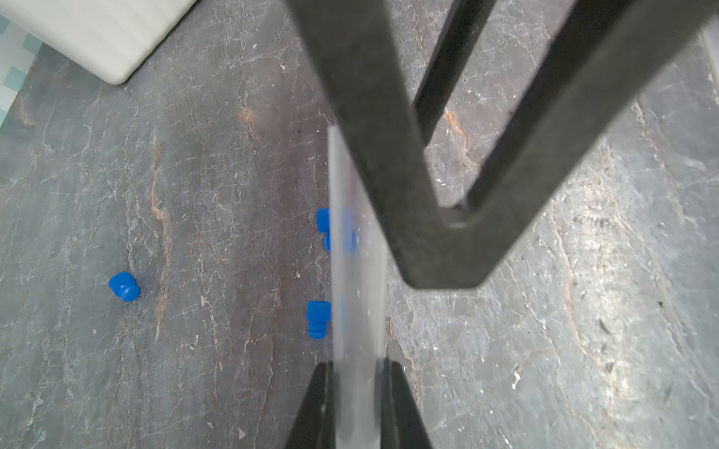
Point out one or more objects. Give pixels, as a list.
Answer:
- clear test tube (357, 275)

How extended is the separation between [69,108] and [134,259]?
0.24m

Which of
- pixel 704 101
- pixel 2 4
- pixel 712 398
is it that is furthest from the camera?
pixel 2 4

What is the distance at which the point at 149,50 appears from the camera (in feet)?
1.09

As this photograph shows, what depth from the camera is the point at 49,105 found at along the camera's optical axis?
37.1 centimetres

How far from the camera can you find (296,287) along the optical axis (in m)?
0.22

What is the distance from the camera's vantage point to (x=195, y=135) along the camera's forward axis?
288 mm

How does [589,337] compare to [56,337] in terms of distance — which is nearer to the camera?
[589,337]

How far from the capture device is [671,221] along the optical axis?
0.560 ft

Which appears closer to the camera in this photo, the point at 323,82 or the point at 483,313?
the point at 323,82

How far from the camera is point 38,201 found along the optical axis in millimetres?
323

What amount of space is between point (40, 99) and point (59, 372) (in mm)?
332

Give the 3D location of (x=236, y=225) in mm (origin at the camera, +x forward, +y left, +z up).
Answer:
(246, 99, -1)

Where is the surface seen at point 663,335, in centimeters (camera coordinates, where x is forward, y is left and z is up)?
(15.9, -15.3, -5.3)

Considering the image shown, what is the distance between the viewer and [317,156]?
245 millimetres

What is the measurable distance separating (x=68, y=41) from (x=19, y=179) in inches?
6.76

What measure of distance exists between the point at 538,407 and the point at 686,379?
68mm

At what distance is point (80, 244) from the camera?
28.8cm
